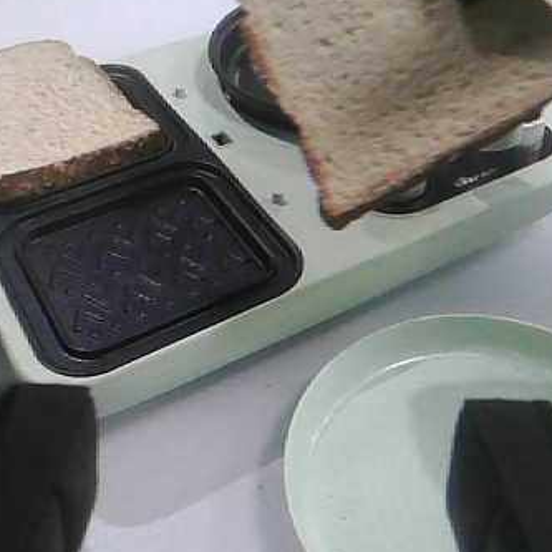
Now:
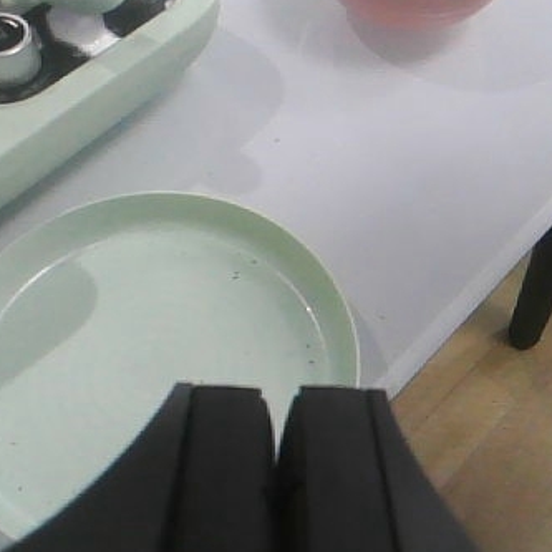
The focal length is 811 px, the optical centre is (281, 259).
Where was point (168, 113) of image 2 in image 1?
[517, 255]
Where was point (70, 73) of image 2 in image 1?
[449, 199]
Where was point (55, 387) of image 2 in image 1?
[388, 476]
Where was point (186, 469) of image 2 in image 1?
on the gripper
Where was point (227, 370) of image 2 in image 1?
out of view
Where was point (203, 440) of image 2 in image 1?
on the gripper
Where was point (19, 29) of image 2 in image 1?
hidden
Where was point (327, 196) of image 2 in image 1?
out of view
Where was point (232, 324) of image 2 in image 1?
out of view
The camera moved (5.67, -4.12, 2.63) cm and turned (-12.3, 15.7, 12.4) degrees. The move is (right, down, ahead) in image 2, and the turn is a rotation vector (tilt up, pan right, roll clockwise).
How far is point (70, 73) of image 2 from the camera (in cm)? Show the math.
Match in image 1: (449, 199)
Lens distortion: small
Without the rotation = (449, 199) rotated by (12.3, -15.7, -12.4) degrees = (191, 9)
Shift in x = 191 - 70 = 121 px
Pixels from centre = 191 - 281 = -90 px
Depth = (focal length × move right - pixels from centre × move ahead) / shift = (811 × 5.67 - (-90) × 2.63) / 121 = (4598.37 - (-236.7)) / 121 = 4835.07 / 121 = 40.0 cm
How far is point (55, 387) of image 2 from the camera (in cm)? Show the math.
Match in image 1: (388, 476)
Lens distortion: small
Without the rotation = (388, 476) rotated by (12.3, -15.7, -12.4) degrees = (190, 294)
Shift in x = 190 - 55 = 135 px
Pixels from centre = 190 - 281 = -91 px
Depth = (focal length × move right - pixels from centre × move ahead) / shift = (811 × 5.67 - (-91) × 2.63) / 135 = (4598.37 - (-239.33)) / 135 = 4837.7 / 135 = 35.8 cm
